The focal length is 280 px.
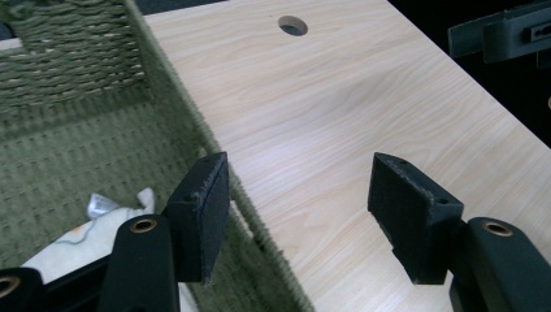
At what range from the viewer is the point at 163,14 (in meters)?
0.40

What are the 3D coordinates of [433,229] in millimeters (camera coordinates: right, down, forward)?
(40, 18, 70)

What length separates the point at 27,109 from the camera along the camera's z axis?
27.7 cm

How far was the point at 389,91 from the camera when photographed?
1.399ft

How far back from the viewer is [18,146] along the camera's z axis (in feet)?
0.85

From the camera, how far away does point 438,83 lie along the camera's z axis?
466 millimetres

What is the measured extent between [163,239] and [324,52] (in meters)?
0.43

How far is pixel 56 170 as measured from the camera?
0.26 m

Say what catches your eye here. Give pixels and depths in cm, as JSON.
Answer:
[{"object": "olive-green woven rectangular basket", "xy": [78, 130], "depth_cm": 27.9}]

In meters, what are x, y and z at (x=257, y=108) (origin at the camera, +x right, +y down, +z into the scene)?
(-0.020, -0.058, 0.351)

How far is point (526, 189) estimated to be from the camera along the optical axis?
39.2cm

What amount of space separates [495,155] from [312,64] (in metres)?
0.30

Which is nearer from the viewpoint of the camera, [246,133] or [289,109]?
[246,133]

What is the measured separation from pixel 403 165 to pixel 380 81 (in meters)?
0.39

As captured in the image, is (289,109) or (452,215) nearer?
(452,215)

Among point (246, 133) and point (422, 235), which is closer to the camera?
point (422, 235)

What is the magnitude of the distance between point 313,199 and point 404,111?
215 mm

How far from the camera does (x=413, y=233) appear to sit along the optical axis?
2.95 inches
